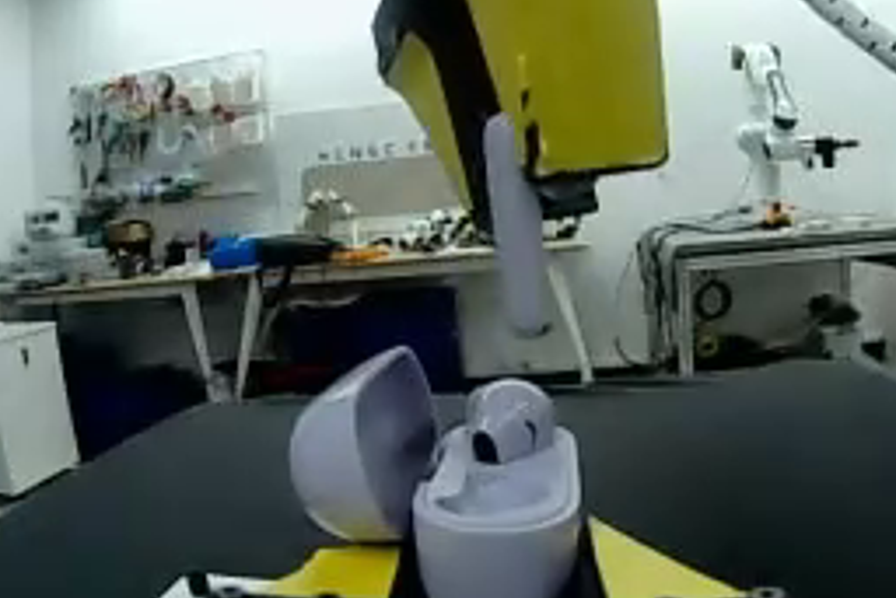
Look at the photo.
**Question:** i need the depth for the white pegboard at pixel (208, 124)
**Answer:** 3179mm

